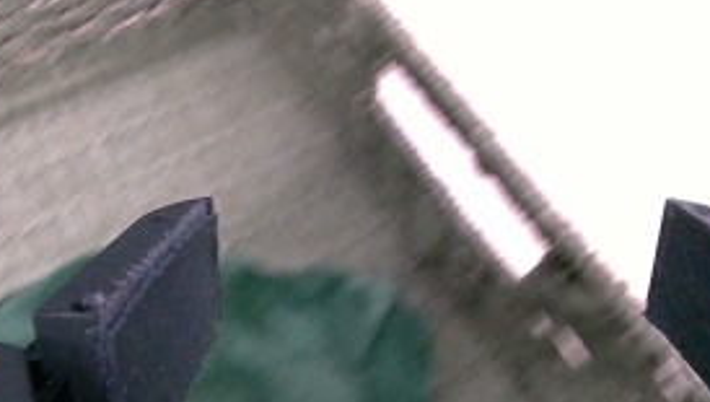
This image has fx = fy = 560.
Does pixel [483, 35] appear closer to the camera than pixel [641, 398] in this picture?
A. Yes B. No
B.
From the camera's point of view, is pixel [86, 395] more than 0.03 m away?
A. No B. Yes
B.
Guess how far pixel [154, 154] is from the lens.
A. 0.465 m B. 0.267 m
B.
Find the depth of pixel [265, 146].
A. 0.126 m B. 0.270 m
B.
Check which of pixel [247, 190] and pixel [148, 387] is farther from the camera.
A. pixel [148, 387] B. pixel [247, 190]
B.
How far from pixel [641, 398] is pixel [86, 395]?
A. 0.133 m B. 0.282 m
A.
